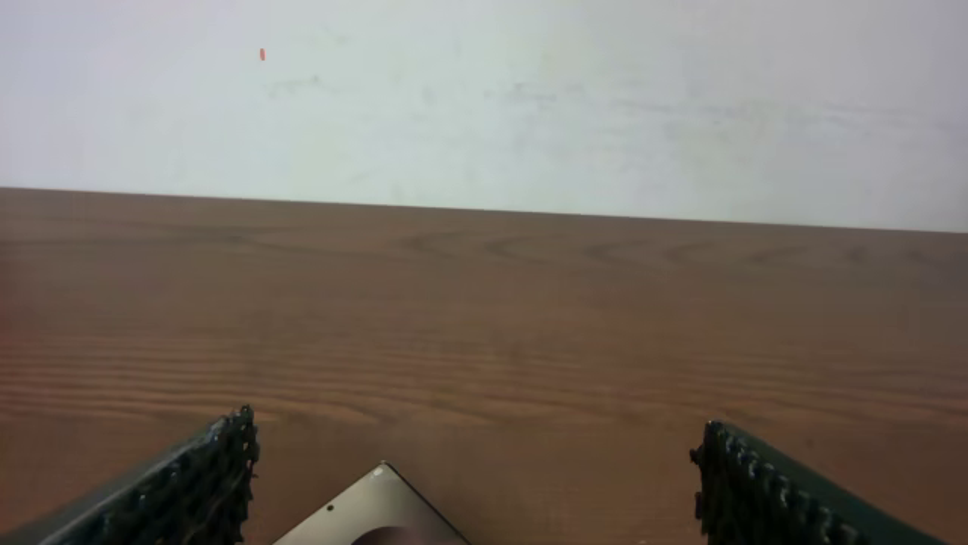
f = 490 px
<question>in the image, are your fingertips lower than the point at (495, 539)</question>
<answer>No.</answer>
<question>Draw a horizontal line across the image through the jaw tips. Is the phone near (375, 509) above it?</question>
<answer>No.</answer>
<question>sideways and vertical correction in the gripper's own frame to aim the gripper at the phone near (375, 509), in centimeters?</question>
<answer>It's 5.7cm left and 14.7cm down in the gripper's frame.</answer>
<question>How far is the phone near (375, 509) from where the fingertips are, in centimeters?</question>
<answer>Looks like 18.8cm.</answer>
